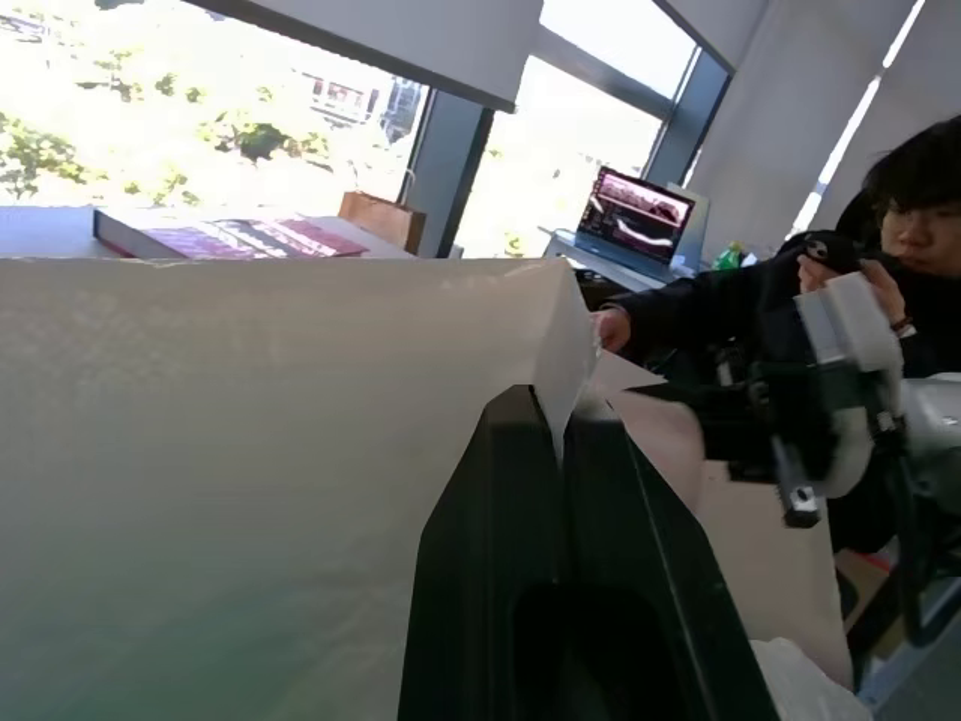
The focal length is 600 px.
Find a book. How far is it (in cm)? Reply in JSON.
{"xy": [147, 233], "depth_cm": 53.3}
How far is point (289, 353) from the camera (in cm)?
10.8
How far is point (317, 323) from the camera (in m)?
0.110
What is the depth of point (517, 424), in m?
0.076
